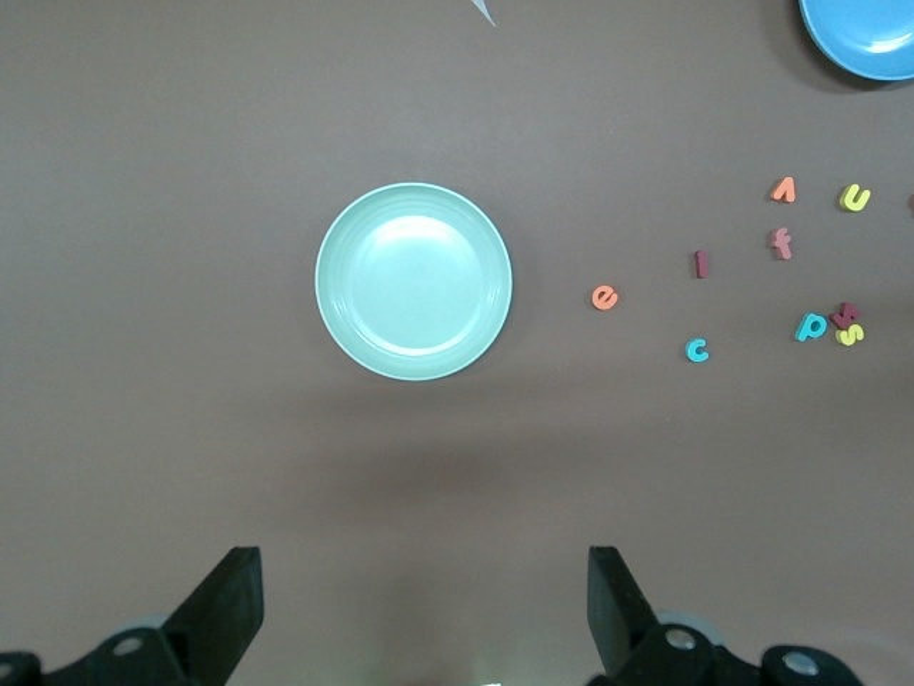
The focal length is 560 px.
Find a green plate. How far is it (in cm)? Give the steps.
Location: (414, 265)
Edge pixels: (413, 183), (413, 379)
Apparent size = 379 - 183 = 196 px
Actual size ~ 19.6 cm
Depth = focal length * actual size / apparent size = 560 * 19.6 / 196 = 56.0 cm
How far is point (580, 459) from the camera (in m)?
0.61
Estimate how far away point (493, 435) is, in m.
0.61
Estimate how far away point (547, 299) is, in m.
0.58
